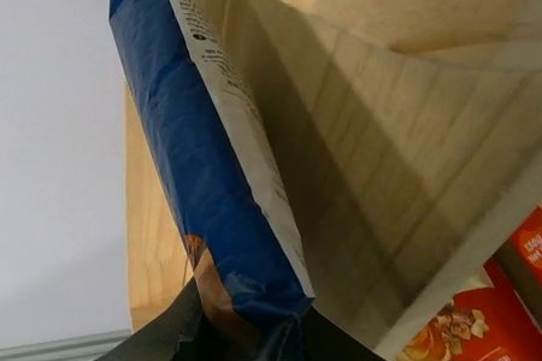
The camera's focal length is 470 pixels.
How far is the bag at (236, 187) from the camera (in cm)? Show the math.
True size ≈ 2.9 cm
Edge pixels: (170, 207), (278, 175)
Apparent size = √((278 − 170)² + (207 − 175)²) = 113 px
Depth = focal length × true size ÷ apparent size = 470 × 2.9 ÷ 113 = 12.1 cm
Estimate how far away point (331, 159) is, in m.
0.159
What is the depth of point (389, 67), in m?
0.125
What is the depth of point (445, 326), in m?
0.330
